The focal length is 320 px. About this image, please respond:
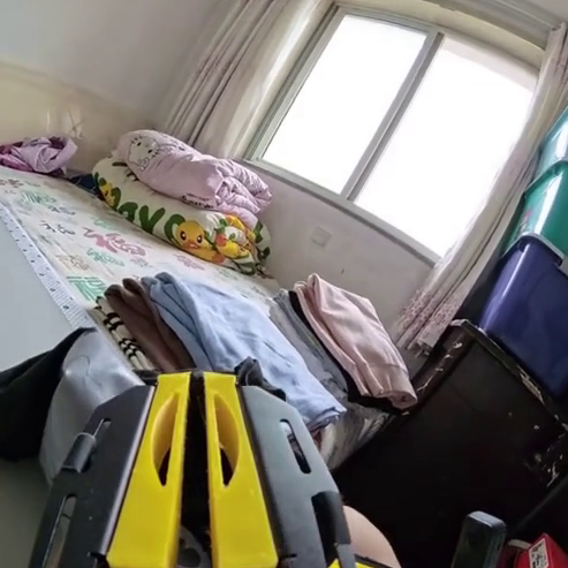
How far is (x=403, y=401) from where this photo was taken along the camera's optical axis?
97.7cm

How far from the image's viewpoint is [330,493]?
69 mm

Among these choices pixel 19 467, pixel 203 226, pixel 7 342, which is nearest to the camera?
pixel 19 467

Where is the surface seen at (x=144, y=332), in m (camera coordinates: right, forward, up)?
(-0.251, 0.542, -0.082)

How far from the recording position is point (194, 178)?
1.523 meters

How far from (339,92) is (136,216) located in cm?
180.2

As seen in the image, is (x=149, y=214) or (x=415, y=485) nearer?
(x=415, y=485)

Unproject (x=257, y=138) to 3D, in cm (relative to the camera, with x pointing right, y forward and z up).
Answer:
(-15.8, 249.4, 115.1)

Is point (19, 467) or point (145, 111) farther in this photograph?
point (145, 111)

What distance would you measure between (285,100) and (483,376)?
2342 millimetres

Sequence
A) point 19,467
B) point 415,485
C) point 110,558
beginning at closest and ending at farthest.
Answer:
point 110,558 < point 19,467 < point 415,485

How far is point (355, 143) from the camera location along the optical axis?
2.242 metres

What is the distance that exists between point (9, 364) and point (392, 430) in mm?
1170

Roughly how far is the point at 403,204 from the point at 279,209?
0.794 m

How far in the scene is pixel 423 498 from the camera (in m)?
0.973

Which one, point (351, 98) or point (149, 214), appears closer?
point (149, 214)

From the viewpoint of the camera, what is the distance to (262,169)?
2.231 m

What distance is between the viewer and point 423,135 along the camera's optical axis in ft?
6.677

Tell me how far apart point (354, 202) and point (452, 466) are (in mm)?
1679

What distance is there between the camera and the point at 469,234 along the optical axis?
1.522 metres

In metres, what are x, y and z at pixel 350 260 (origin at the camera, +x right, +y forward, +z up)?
(0.395, 1.950, 0.143)

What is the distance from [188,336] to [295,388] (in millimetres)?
227

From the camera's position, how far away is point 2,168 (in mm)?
1382
